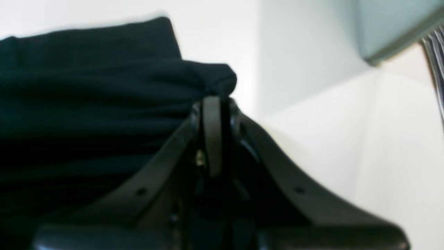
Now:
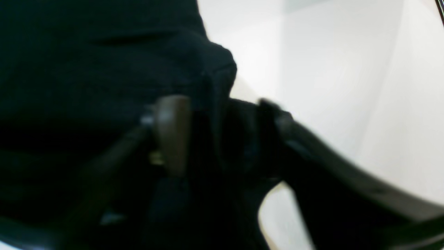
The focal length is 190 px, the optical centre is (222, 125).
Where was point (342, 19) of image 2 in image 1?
[315, 112]
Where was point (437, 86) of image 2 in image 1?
[421, 164]
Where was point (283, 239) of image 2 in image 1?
out of view
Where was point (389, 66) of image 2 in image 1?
[367, 151]
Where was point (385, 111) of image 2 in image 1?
[368, 198]
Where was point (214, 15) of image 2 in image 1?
hidden
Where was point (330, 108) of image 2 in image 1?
hidden
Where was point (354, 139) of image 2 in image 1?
hidden
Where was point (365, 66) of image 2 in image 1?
[342, 154]
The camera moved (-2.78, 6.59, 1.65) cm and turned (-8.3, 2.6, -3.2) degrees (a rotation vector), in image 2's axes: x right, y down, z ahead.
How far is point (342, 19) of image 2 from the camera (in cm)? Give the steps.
Match in image 1: (315, 112)
Lens distortion: small
Corrected for the turn = (315, 112) rotated by (8.3, -2.6, 3.2) degrees = (307, 89)
Parallax in y = 89 - 19 = 70 px
Pixels from centre = 89 - 125 = -36 px
Depth = (focal length * move down - pixels from centre * move ahead) / parallax = (190 * 6.59 - (-36) * 1.65) / 70 = (1252.1 - (-59.4)) / 70 = 1311.5 / 70 = 18.7 cm
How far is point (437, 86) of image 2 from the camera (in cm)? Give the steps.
Match in image 1: (421, 164)
Lens distortion: too large to triangulate
Estimated depth ~ 20.3 cm
